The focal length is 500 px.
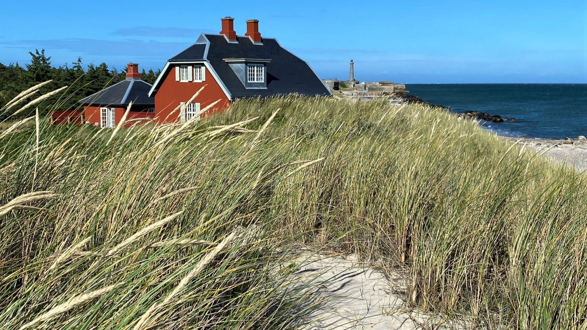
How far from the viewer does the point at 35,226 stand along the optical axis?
2.17 meters

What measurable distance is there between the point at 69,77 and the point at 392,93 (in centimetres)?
2553

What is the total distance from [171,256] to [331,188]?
8.26 feet

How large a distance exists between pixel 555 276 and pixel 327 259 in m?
1.59

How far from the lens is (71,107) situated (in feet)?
9.99

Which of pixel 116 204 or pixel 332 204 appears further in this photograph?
pixel 332 204

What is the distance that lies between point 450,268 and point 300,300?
4.20 ft

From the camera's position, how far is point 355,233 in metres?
3.79

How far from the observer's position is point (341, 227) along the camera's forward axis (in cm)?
401

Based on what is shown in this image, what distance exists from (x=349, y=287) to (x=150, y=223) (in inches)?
60.5

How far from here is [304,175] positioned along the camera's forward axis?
13.9 feet

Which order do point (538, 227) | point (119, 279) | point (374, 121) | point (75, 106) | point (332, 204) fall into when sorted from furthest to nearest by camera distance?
point (374, 121), point (332, 204), point (75, 106), point (538, 227), point (119, 279)

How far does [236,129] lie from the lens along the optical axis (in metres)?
2.92

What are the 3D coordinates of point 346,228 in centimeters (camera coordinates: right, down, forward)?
(42, 50, 397)

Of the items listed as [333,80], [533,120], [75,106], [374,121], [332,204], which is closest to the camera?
[75,106]

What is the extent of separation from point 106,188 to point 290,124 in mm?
4972

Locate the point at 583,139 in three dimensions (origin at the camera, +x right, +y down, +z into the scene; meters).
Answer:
(16.01, -1.43, 27.56)

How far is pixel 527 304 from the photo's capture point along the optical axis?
2.58 meters

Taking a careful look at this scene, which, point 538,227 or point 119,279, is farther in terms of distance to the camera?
point 538,227

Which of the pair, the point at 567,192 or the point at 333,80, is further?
the point at 333,80

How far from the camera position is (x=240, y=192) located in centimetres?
284

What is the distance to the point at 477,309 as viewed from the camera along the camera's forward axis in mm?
2824

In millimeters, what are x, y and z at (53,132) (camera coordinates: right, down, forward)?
(-1542, -207, 3209)
